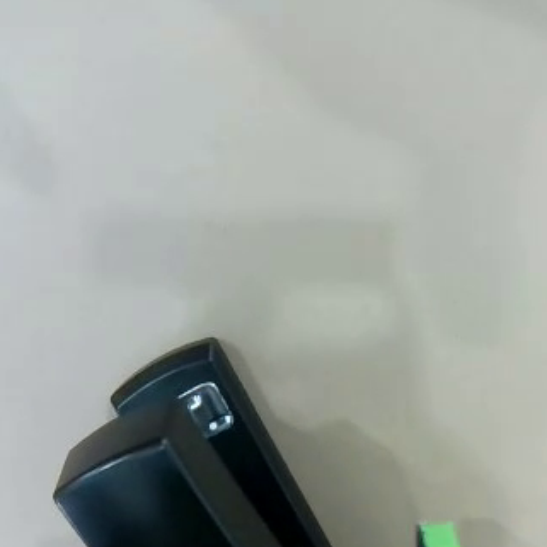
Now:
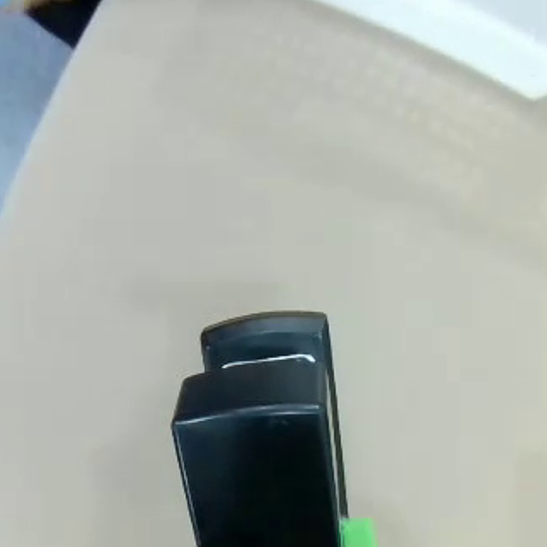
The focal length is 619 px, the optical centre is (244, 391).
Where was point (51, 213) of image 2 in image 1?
[1, 154]
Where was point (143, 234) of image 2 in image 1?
[203, 176]
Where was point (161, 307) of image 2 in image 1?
[256, 339]
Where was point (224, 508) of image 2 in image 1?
on the gripper
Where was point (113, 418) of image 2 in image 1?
out of view
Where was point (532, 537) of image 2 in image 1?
out of view
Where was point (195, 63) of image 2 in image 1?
out of view
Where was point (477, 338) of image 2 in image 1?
out of view
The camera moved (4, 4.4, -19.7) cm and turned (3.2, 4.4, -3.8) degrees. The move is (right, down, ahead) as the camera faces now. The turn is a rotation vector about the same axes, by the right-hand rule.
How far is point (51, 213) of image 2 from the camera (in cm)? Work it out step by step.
Match in image 1: (1, 154)
Lens distortion: too large to triangulate
Depth by eye ≈ 35.4 cm
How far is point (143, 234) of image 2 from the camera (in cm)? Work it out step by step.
Match in image 1: (203, 176)
Lens distortion: too large to triangulate
Depth by eye ≈ 35.2 cm
